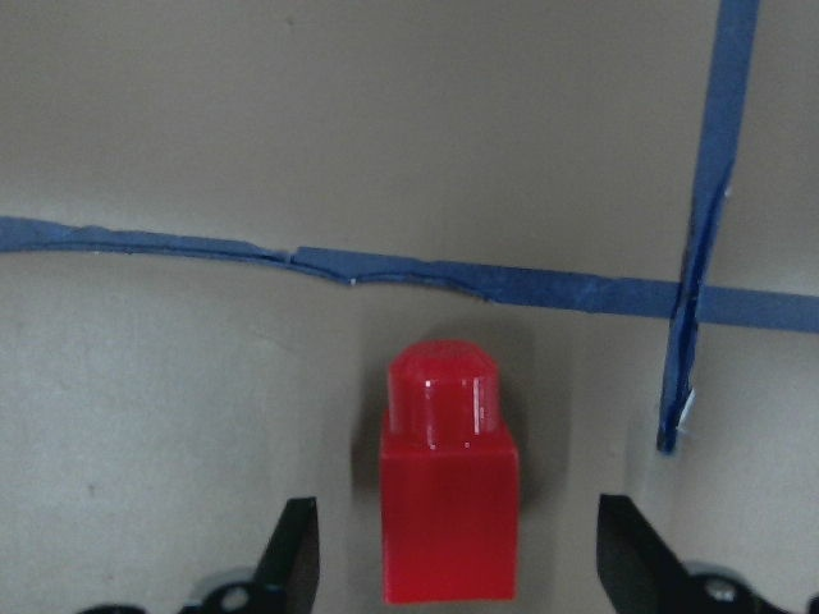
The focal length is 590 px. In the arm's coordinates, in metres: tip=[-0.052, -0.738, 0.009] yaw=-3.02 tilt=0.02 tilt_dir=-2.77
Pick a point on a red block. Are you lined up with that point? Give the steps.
Red block: at (451, 486)
Where the gripper would land: (457, 525)
Offset right in the image ≈ -0.003 m
Offset up in the image ≈ 0.022 m
Image right, in the arm's axes = (cos(yaw), sin(yaw)) = (cos(-3.02), sin(-3.02)) = (-0.993, -0.121)
Image up, in the arm's axes = (-sin(yaw), cos(yaw)) = (0.121, -0.993)
Move = offset right × image right + offset up × image up = -0.003 × (-0.993, -0.121) + 0.022 × (0.121, -0.993) = (0.006, -0.021) m
New position = tip + move = (-0.052, -0.738) + (0.006, -0.021) = (-0.046, -0.759) m
Distance to move = √(0.006² + (-0.021)²) = 0.022 m
Lined up (within 0.02 m)? 0.022 ≥ 0.02, so no
